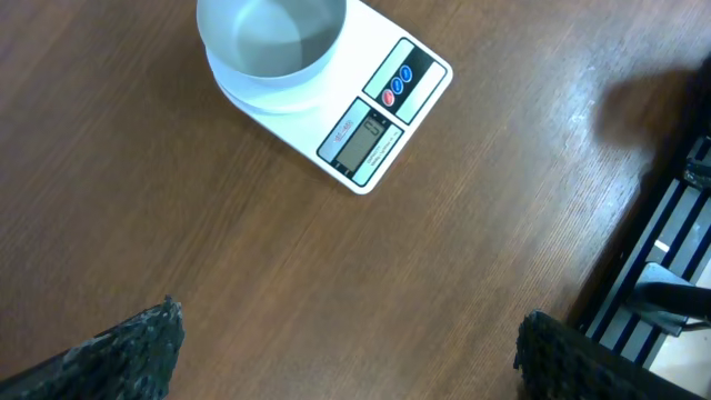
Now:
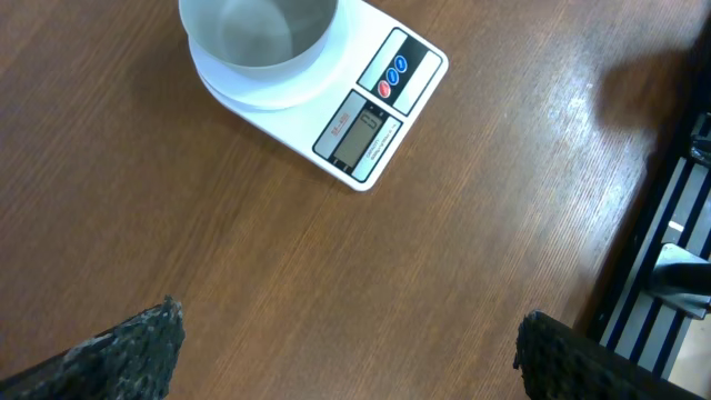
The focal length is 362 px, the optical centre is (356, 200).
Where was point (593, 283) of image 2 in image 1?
[576, 296]
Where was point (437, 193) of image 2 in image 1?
[433, 200]
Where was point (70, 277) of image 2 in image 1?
[92, 257]
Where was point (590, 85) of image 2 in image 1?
[592, 101]
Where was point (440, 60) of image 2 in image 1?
[445, 71]
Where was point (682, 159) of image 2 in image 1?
[675, 181]
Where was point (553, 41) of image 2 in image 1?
[560, 56]
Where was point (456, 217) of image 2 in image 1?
[449, 223]
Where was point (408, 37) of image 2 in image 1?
[414, 47]
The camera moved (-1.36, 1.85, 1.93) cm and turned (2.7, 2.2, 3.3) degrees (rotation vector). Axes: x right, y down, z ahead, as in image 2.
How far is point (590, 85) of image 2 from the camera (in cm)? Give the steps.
Same point in image 1: (592, 101)
Lens distortion: small
Corrected for the turn = (592, 101) rotated by (-2.7, -2.2, -3.3) degrees = (565, 109)
Disparity in x = 565 - 590 = -25 px
Pixels from centre = 565 - 356 = 209 px
Depth = (focal length * move right - pixels from centre * move ahead) / disparity = (362 * (-1.36) - 209 * 1.93) / (-25) = (-492.32 - 403.37) / (-25) = -895.69 / (-25) = 35.8 cm
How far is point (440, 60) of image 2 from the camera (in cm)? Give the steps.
Same point in image 1: (445, 71)
Lens distortion: small
Corrected for the turn = (445, 71) rotated by (-2.7, -2.2, -3.3) degrees = (422, 87)
Disparity in y = 87 - 60 = 27 px
Pixels from centre = 87 - 200 = -113 px
Depth = (focal length * move down - pixels from centre * move ahead) / disparity = (362 * 1.85 - (-113) * 1.93) / 27 = (669.7 - (-218.09)) / 27 = 887.79 / 27 = 32.9 cm
